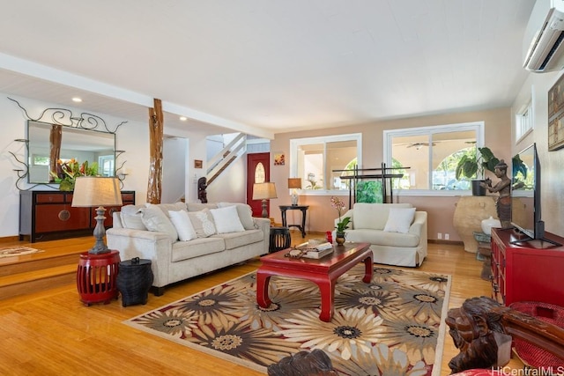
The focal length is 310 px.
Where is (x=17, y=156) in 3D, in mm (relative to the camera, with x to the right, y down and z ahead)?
(-4265, -511, 4941)

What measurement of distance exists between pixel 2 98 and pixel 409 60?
593cm

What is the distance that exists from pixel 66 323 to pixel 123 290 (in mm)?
478

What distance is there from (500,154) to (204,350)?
5902mm

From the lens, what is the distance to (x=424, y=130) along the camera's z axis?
6.25m

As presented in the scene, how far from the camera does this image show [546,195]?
305 cm

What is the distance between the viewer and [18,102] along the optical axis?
193 inches

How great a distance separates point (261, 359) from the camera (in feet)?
6.37

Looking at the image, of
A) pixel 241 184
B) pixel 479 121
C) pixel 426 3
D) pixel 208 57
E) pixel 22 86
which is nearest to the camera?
pixel 426 3

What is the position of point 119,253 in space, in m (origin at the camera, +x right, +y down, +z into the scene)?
(-1.70, 0.68, 3.21)

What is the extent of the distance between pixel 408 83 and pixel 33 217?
5975mm

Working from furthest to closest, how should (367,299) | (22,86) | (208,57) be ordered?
(22,86) → (208,57) → (367,299)

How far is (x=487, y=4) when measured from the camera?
2.53 m

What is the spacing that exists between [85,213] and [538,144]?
262 inches

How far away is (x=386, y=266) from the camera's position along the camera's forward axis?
4324mm

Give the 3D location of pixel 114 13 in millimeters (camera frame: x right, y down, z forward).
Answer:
(-1460, -1517, 2668)

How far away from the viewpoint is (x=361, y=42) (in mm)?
3174

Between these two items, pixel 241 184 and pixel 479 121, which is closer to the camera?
pixel 479 121

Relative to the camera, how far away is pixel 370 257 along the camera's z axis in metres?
3.54

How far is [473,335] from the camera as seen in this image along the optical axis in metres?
0.84

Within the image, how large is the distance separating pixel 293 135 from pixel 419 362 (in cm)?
638

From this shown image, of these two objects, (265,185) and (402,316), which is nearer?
(402,316)

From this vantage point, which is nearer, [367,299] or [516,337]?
[516,337]
